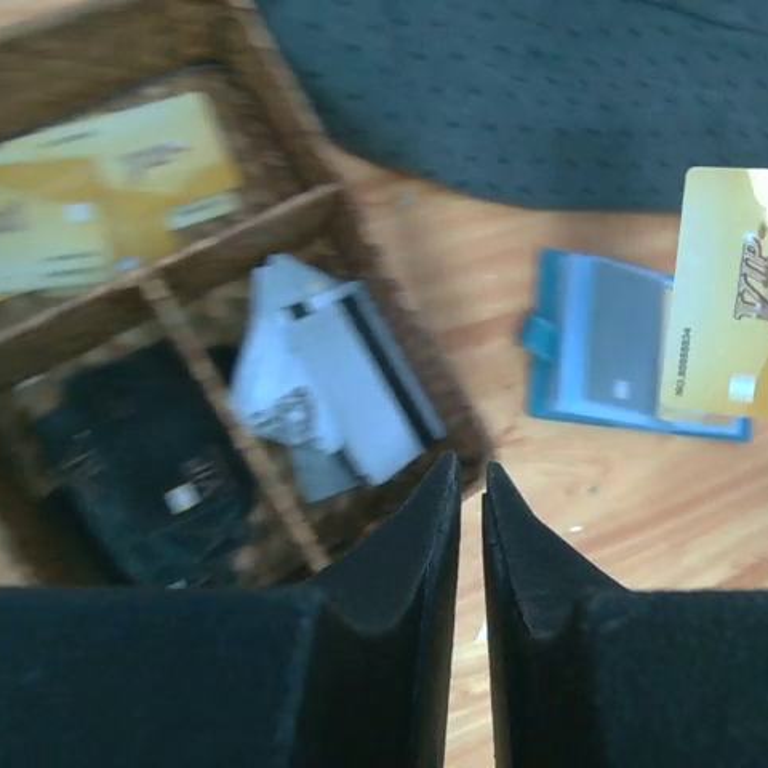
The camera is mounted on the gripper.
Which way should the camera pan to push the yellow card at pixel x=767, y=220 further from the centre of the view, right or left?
left
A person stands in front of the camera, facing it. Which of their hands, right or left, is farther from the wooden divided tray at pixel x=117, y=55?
left
